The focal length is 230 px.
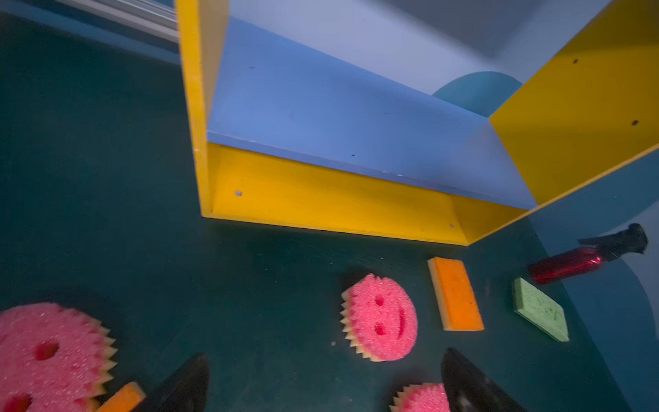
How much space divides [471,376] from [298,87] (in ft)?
0.968

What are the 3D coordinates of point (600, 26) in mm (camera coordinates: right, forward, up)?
(387, 326, 264)

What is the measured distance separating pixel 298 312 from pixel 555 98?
0.500 meters

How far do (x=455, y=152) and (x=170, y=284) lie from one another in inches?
16.61

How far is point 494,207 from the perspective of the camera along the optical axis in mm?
433

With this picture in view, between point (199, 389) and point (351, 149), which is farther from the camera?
point (351, 149)

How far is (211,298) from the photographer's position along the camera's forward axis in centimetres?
27.4

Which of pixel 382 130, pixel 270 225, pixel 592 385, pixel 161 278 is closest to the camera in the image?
pixel 161 278

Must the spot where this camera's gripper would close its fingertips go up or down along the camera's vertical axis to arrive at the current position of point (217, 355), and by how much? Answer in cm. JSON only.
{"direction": "down", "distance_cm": 7.9}

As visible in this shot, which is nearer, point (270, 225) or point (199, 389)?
point (199, 389)

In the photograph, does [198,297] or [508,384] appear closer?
[198,297]

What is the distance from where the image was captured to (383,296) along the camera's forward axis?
0.316 meters

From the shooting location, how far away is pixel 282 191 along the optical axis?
361 millimetres

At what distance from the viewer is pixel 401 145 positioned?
303 millimetres

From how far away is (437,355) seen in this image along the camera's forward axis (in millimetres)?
351

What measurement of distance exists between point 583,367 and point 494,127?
48.5 centimetres

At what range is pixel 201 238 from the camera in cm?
29.9

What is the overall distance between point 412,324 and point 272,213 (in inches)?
9.57

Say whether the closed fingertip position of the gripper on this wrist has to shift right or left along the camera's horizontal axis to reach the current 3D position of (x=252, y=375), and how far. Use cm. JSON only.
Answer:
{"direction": "left", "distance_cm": 7.9}

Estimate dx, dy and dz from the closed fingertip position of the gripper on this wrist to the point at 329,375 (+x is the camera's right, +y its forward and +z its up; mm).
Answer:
(8, 191, -118)

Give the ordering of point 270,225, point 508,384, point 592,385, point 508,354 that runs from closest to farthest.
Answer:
point 270,225
point 508,384
point 508,354
point 592,385

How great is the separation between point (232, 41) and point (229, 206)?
0.183 metres

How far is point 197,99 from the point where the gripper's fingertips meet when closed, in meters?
0.193

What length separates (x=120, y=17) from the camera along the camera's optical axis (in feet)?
1.176

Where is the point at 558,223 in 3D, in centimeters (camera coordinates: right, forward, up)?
(60.5, 59.6, 1.2)

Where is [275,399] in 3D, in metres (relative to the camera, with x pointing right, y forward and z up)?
(-0.054, 0.255, -0.176)

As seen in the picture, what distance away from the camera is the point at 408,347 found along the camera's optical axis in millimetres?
297
